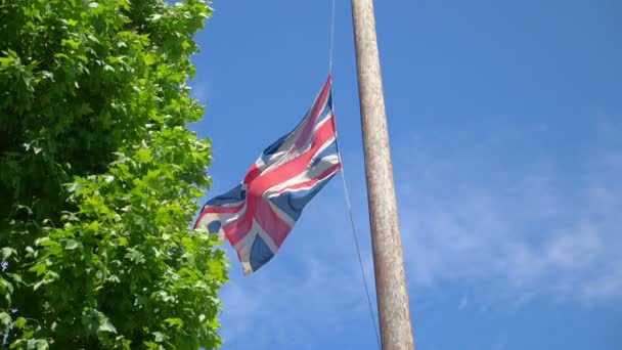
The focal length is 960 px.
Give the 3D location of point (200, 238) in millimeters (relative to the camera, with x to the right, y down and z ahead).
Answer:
(-1217, 701, 10508)

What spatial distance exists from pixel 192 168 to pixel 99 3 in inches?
96.4

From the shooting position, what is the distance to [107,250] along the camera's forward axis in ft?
30.9

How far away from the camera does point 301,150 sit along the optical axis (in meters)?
13.6

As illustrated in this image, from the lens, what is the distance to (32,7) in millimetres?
10180

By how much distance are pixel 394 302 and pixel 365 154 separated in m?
1.60

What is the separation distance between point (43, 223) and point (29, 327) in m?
1.32

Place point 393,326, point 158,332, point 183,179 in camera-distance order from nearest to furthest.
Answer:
point 393,326, point 158,332, point 183,179

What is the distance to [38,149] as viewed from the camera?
9.97 metres

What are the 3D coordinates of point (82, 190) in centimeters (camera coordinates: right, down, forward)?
(-234, 16, 983)

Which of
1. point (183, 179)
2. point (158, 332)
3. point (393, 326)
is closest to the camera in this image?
point (393, 326)

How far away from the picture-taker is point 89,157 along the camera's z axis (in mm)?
10719

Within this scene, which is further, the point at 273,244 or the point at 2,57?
the point at 273,244

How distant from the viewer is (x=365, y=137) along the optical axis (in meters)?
9.30

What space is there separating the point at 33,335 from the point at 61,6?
3.58 metres

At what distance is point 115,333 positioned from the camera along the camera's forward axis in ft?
30.8

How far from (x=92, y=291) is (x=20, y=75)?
239 centimetres

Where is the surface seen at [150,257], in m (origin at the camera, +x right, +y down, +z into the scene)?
(-1.59, 0.82, 9.51)

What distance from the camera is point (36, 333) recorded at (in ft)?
30.0

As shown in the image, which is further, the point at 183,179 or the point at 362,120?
the point at 183,179

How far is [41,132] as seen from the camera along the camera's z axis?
33.2 ft

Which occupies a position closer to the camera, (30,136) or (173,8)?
(30,136)

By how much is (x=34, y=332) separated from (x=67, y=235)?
96cm
